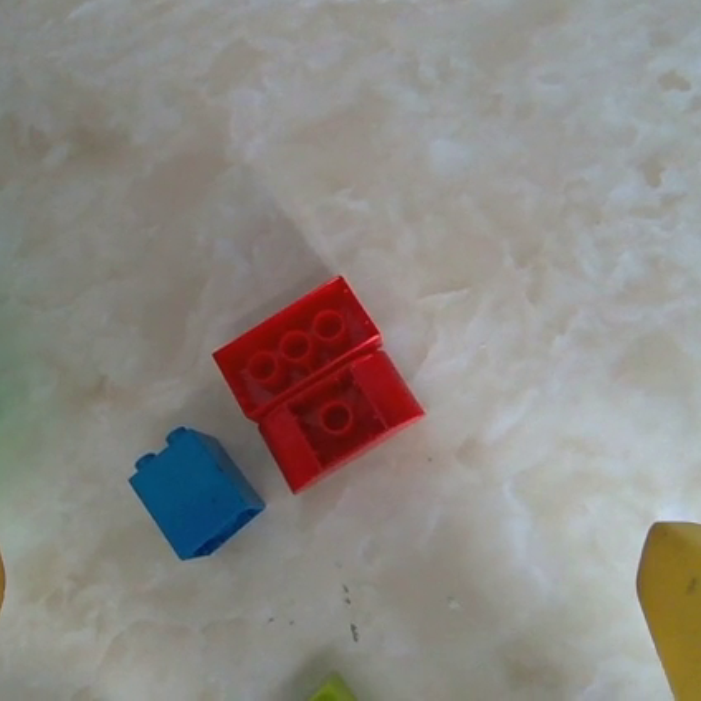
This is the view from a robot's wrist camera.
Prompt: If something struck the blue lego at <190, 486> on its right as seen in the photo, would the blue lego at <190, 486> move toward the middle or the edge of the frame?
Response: The edge.

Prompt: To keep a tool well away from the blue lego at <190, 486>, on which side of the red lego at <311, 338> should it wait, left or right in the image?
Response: Right.

